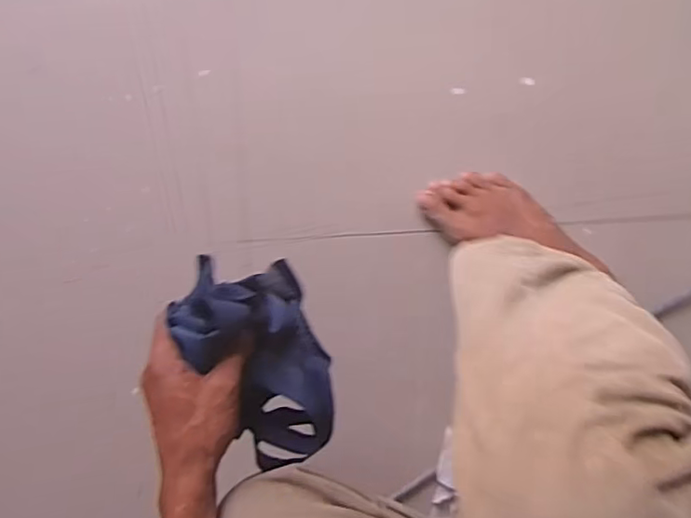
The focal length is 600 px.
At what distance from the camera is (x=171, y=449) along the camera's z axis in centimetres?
47.3

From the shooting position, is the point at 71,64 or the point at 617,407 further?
the point at 71,64

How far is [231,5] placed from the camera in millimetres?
733

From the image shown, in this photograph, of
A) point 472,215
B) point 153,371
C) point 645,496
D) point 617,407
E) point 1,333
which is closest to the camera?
point 645,496

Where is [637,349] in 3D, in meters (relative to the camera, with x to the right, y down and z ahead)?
(0.163, 0.051, 0.336)

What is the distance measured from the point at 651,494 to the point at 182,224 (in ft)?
2.124

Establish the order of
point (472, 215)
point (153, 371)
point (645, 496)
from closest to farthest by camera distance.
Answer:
point (645, 496) < point (153, 371) < point (472, 215)

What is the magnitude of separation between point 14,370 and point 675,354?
4.398 ft

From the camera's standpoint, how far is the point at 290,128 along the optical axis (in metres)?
0.770

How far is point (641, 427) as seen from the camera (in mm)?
260

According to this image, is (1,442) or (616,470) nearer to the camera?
(616,470)

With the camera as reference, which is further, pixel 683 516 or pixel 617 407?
pixel 617 407

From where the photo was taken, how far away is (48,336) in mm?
1338

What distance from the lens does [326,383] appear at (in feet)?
1.769

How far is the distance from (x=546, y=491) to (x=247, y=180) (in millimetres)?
593

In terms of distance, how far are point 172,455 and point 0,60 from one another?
23.53 inches

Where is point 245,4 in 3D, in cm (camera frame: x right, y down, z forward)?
(-12.3, -31.4, 74.3)

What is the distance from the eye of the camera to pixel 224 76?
2.424 feet

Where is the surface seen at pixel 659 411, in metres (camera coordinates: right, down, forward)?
(0.149, 0.072, 0.285)

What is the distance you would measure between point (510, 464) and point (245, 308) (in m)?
0.285

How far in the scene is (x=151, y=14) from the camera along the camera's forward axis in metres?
0.746

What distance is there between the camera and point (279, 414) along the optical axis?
562 mm

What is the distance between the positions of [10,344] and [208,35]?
89.7 cm
